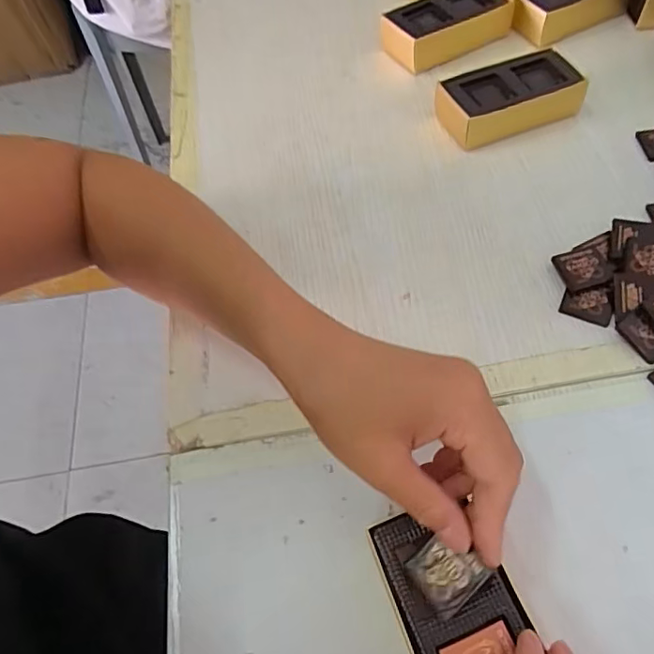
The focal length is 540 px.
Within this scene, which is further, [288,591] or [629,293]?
[629,293]

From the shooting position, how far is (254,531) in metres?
0.29

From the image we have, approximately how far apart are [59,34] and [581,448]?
2260mm

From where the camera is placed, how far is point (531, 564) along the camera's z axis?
0.854 ft

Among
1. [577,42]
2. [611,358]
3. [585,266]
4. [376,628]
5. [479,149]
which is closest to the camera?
[376,628]

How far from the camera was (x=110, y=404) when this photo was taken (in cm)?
125.7

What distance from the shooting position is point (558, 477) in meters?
0.28

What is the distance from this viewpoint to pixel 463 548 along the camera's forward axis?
231 mm

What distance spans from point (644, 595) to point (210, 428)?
0.26m

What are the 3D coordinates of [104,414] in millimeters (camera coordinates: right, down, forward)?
(-477, 199, 1245)

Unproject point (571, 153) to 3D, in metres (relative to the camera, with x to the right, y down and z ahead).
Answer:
(0.203, -0.141, 0.439)

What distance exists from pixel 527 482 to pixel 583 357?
0.10m

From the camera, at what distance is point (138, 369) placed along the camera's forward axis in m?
1.29

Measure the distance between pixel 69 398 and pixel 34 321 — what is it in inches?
9.91

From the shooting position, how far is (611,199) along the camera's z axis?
1.296 feet

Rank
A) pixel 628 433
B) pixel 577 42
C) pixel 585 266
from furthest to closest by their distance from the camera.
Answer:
pixel 577 42 > pixel 585 266 > pixel 628 433

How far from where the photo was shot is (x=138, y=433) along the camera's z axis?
1.20 metres

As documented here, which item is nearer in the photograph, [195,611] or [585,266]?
[195,611]

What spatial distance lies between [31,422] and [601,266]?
1.24m

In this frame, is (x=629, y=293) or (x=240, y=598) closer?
(x=240, y=598)

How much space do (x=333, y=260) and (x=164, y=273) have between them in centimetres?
12.8

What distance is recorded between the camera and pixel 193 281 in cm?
30.5

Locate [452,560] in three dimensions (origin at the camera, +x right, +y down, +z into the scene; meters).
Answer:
(0.058, 0.109, 0.234)
